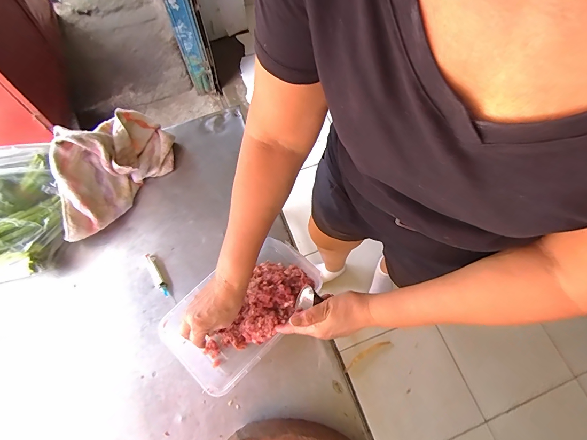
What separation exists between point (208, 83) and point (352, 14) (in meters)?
1.483

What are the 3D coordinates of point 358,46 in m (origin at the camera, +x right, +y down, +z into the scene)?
(0.044, -0.117, 0.205)

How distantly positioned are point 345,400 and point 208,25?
176.6 centimetres

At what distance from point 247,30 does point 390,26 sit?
189.1 centimetres

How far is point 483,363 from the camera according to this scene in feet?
3.648

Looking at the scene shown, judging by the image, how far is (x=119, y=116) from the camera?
0.624 m

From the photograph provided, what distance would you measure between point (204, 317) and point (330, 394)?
0.271 m

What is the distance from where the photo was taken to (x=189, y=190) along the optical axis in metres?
0.665

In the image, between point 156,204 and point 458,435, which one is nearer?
point 156,204

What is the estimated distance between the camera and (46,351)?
1.764 feet

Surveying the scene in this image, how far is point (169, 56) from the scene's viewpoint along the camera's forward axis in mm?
1715

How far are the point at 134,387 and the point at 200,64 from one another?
134.5 cm

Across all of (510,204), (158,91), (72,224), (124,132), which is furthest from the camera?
(158,91)

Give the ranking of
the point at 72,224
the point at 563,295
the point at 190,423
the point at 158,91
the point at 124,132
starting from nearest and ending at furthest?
the point at 563,295
the point at 190,423
the point at 72,224
the point at 124,132
the point at 158,91

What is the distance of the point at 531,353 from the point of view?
3.584ft

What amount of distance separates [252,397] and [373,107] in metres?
0.512

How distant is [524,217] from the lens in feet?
0.713

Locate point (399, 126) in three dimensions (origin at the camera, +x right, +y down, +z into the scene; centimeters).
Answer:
(8.0, -7.0, 22.9)

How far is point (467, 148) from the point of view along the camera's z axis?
0.201 metres

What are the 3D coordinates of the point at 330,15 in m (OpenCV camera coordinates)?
(0.024, -0.136, 0.201)

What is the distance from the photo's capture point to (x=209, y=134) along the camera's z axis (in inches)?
28.06

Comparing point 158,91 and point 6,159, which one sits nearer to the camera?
point 6,159

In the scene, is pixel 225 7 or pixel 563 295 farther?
pixel 225 7
